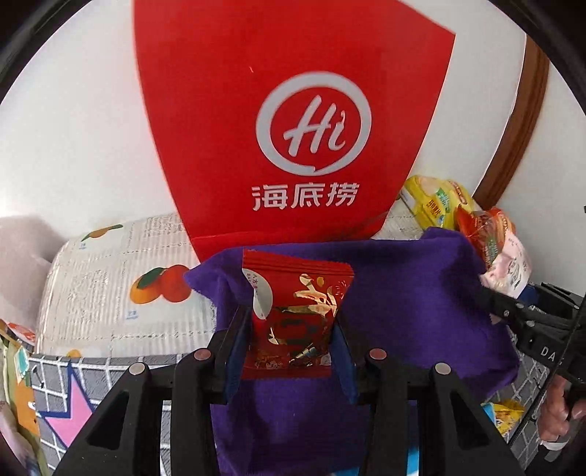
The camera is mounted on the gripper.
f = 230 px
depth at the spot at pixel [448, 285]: 24.2 centimetres
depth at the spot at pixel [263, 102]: 11.5 centimetres
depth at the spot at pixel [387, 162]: 17.6 centimetres
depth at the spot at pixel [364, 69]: 10.3 centimetres
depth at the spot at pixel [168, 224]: 27.9 centimetres
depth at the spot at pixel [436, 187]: 29.6 centimetres
